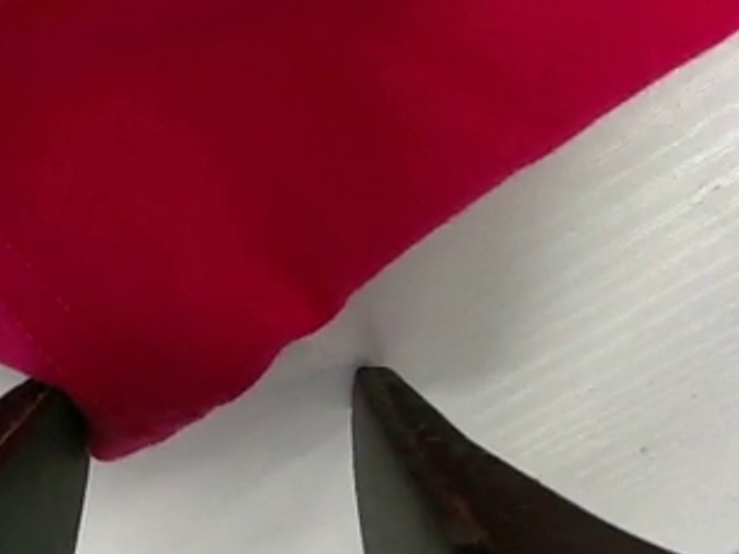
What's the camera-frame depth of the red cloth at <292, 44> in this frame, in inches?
4.4 inches, roughly.
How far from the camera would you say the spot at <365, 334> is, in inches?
The depth is 5.7 inches.
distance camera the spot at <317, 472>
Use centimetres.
The spot at <317, 472> sits about 16.2 centimetres away.
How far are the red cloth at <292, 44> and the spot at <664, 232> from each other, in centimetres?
approx 6.1 centimetres
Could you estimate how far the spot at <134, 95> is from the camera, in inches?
About 4.5 inches from the camera.
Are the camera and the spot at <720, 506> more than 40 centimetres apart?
no
